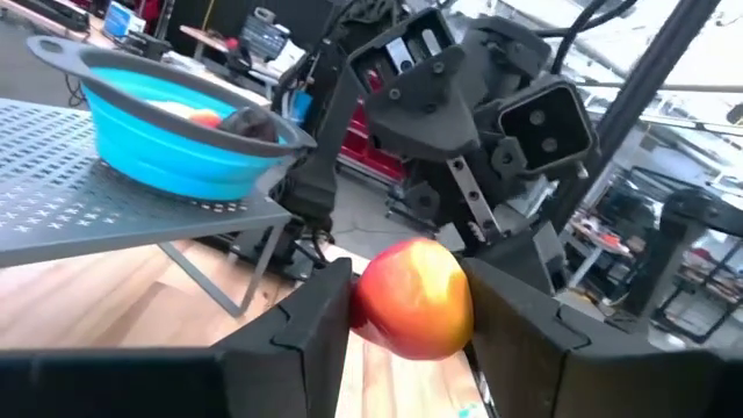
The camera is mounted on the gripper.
<question>Would a 2.2 inches slot accommodate the small orange-red fruit widthwise?</question>
<answer>yep</answer>
